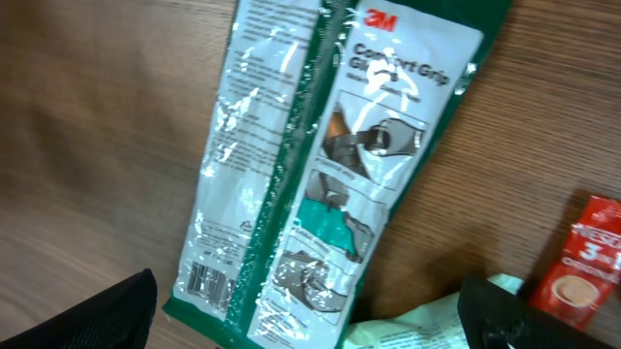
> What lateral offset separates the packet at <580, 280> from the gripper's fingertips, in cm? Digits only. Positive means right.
14.3
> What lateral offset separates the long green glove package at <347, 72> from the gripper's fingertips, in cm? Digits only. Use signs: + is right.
2.1
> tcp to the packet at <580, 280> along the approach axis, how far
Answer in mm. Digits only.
54
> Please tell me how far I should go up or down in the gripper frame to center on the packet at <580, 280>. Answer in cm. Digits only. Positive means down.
4.7
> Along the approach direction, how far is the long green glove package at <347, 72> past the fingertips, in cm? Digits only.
10.2
